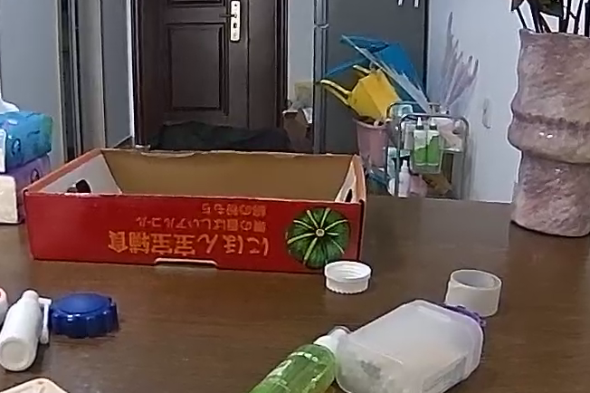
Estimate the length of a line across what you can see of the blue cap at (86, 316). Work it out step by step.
Real size ≈ 5.3 cm
Endpoints: (49, 316), (118, 316)
Size in pixels = 118 − 49 = 69 px
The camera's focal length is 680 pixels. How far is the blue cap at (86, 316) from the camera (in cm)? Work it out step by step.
Depth = focal length × real size / size in pixels = 680 × 5.3 / 69 = 52.2 cm
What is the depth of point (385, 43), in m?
2.85
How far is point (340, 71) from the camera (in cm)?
301.4
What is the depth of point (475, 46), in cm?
214.7
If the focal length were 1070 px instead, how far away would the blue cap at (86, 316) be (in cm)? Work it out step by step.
Depth = focal length × real size / size in pixels = 1070 × 5.3 / 69 = 82.2 cm
